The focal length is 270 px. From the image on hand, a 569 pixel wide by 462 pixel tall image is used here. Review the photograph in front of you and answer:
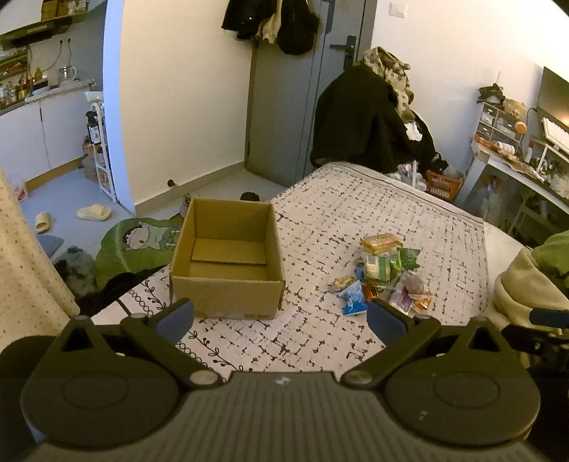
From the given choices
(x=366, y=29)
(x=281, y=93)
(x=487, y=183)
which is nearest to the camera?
(x=487, y=183)

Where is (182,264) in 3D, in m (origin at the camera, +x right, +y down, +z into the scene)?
(-0.155, 0.043, 0.390)

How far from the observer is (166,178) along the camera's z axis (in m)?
1.399

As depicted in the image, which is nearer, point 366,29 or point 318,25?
point 366,29

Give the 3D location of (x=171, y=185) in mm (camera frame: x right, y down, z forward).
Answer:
(-649, -303, 1447)

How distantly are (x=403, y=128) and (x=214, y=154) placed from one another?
1.193 m

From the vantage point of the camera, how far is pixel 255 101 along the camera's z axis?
1639 millimetres

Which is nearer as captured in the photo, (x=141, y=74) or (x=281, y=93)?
(x=141, y=74)

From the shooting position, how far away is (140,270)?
3.325ft

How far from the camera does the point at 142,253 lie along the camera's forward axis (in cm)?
109.6

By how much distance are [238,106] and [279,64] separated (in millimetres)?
399

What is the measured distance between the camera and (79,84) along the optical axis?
1.445 m

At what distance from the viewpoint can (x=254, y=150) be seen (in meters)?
1.829

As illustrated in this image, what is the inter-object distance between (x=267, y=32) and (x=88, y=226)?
146.6cm

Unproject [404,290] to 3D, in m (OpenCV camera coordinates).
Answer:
(0.213, 0.094, 0.423)

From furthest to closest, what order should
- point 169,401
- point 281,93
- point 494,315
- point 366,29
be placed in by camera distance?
point 281,93 > point 366,29 > point 494,315 > point 169,401

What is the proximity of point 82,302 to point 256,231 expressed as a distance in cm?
75.8

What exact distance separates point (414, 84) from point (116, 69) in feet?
4.682

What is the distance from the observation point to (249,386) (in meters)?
0.056

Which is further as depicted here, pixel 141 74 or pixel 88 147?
pixel 88 147

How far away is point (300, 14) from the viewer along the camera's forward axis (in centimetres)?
107.0

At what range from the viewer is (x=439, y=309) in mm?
411

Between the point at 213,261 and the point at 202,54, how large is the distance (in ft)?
4.313
